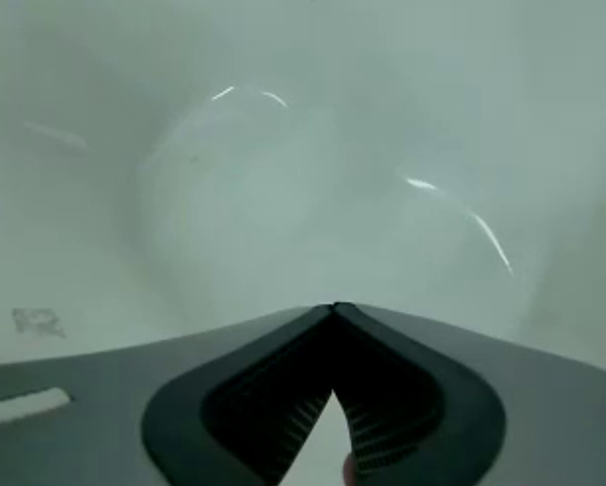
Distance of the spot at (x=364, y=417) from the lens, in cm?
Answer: 10.3
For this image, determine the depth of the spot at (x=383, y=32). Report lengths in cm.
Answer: 26.0
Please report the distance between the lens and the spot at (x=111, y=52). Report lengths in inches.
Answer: 22.3
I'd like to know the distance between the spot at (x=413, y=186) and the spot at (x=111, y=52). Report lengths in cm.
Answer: 74.6
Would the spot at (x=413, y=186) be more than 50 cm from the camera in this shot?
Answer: no
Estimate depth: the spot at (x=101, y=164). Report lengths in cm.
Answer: 66.8
